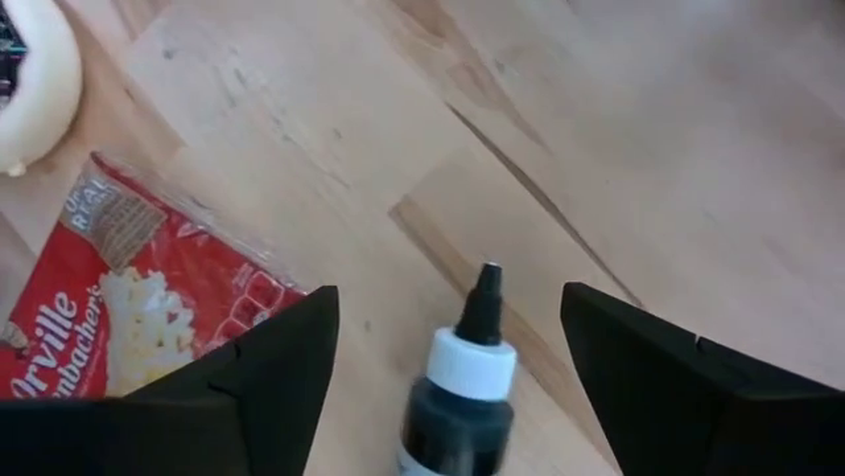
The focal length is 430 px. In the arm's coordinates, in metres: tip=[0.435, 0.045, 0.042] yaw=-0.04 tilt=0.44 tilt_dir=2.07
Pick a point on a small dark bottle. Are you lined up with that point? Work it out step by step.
Small dark bottle: at (458, 398)
Where the gripper would land: (475, 294)
Error right in the image ≈ -0.004 m
Error up in the image ≈ -0.029 m
Image right, in the arm's axes = (cos(yaw), sin(yaw)) = (cos(-0.04), sin(-0.04)) = (0.999, -0.040)
Image up, in the arm's axes = (-sin(yaw), cos(yaw)) = (0.040, 0.999)
Move = error right * image right + error up * image up = -0.004 * (0.999, -0.040) + (-0.029) * (0.040, 0.999) = (-0.005, -0.029) m
Target = tip + move = (0.435, 0.045) + (-0.005, -0.029) = (0.430, 0.016) m
Distance to move = sqrt((-0.005)^2 + (-0.029)^2) = 0.029 m
Lined up (within 0.02 m)? 0.029 >= 0.02, so no
